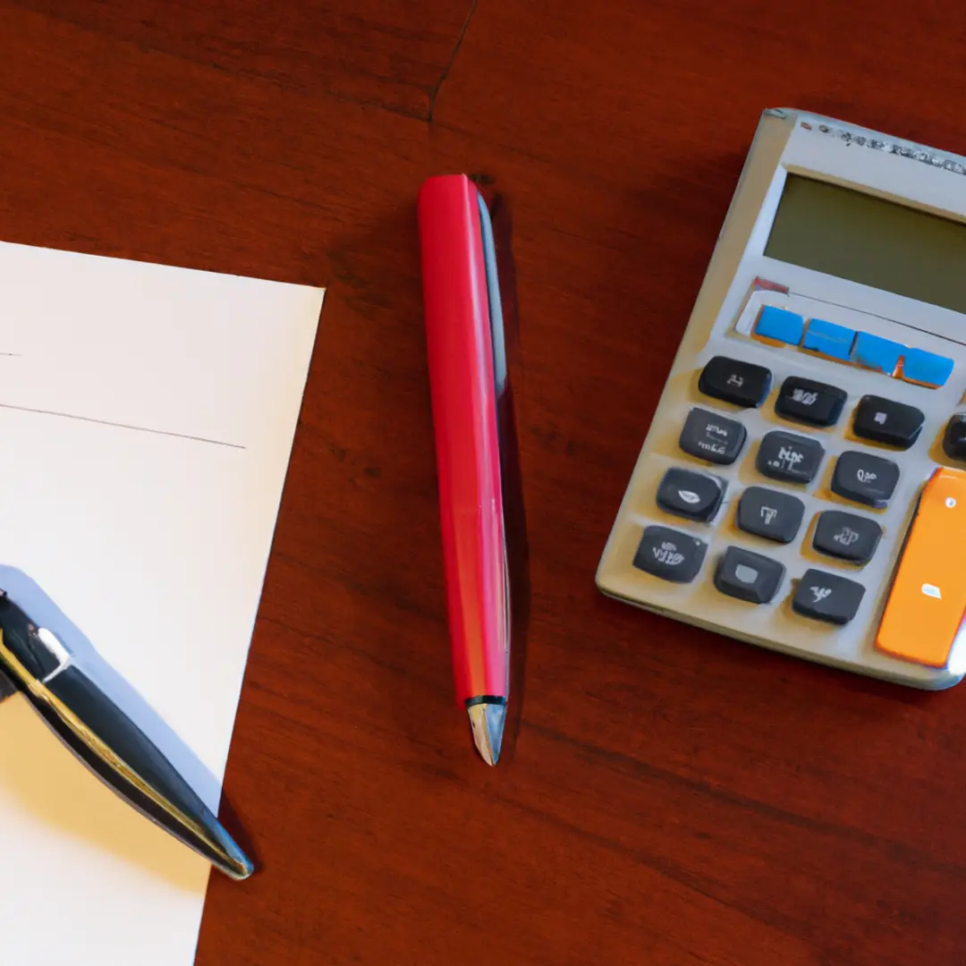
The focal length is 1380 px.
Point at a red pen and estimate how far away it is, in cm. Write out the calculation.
Position in the image: (470, 445)
Edge pixels: (451, 175), (490, 759)
Span in pixels = √((490 - 451)² + (759 - 175)²) = 585 px
Physical span ≈ 13.3 cm
Distance from the camera = focal length × physical span / span in pixels = 1380 × 13.3 / 585 = 31.4 cm
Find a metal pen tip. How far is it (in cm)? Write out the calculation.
Position in the image: (487, 728)
Edge pixels: (486, 701), (490, 764)
Span in pixels = √((490 - 486)² + (764 - 701)²) = 63 px
Physical span ≈ 1.4 cm
Distance from the camera = focal length × physical span / span in pixels = 1380 × 1.4 / 63 = 30.7 cm
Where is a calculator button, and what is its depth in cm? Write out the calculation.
Position in the image: (827, 597)
Edge pixels: (795, 592), (860, 602)
Span in pixels = √((860 - 795)² + (602 - 592)²) = 66 px
Physical span ≈ 1.4 cm
Distance from the camera = focal length × physical span / span in pixels = 1380 × 1.4 / 66 = 29.3 cm
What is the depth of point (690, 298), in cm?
32.8
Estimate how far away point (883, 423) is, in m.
0.306
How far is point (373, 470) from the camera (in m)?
0.323
